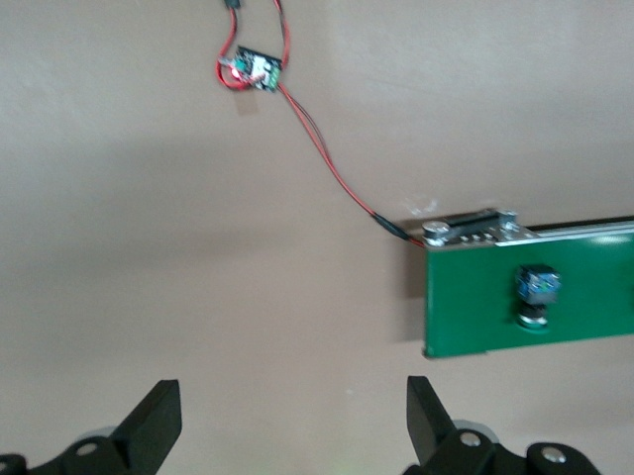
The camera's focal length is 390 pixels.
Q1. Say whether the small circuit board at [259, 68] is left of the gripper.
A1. yes

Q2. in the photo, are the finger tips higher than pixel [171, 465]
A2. yes

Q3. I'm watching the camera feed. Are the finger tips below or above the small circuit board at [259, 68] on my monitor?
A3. below

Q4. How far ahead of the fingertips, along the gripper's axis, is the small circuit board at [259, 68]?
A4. 0.269 m

